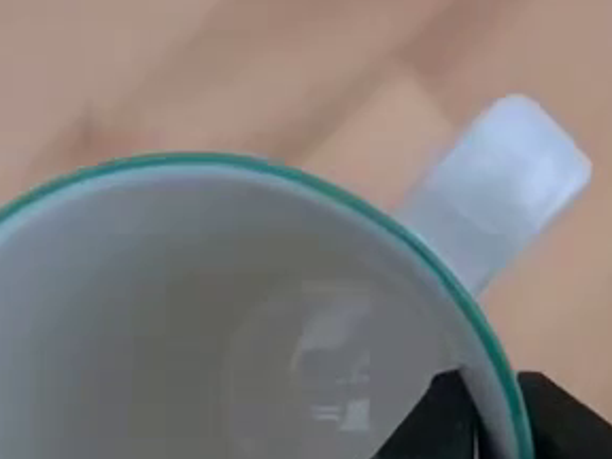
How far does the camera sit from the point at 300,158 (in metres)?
0.212

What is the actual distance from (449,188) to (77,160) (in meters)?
0.108

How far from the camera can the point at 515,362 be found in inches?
8.23

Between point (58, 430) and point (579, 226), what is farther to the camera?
point (579, 226)

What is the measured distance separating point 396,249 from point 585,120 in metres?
0.150

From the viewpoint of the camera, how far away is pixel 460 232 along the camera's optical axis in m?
0.203

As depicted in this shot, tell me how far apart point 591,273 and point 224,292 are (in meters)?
0.126

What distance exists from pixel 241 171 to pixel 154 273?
0.041 m

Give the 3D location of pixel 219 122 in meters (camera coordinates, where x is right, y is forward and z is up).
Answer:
(-0.024, 0.213, 0.031)

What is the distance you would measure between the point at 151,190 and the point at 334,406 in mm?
85

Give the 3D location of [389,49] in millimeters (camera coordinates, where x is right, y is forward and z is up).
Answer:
(26, 211, 54)

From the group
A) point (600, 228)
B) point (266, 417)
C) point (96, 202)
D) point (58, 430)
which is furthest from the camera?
point (600, 228)

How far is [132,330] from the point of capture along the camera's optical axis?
131mm

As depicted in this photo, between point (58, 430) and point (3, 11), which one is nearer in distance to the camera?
point (58, 430)

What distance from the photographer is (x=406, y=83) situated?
8.31 inches

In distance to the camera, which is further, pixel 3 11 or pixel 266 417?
pixel 3 11

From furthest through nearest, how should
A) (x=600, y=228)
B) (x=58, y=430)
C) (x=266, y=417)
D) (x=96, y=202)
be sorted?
(x=600, y=228)
(x=266, y=417)
(x=58, y=430)
(x=96, y=202)

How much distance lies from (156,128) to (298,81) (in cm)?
4.3

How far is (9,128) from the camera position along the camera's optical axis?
215mm

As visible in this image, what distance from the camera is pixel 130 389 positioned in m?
0.135

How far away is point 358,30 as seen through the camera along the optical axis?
212 mm

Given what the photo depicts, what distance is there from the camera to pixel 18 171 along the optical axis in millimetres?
215

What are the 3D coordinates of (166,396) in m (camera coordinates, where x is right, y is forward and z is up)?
(-0.027, 0.145, -0.034)
